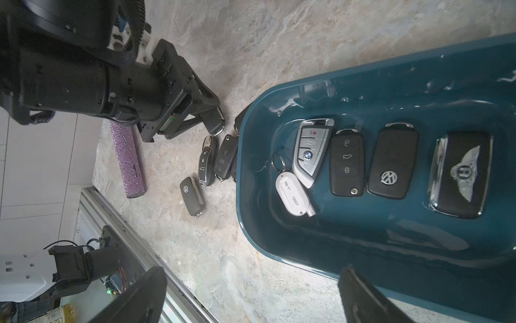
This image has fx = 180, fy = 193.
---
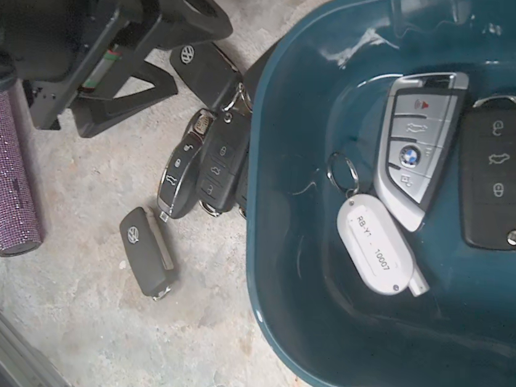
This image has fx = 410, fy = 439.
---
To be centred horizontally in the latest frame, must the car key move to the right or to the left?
left
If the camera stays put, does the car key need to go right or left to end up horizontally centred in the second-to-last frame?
left
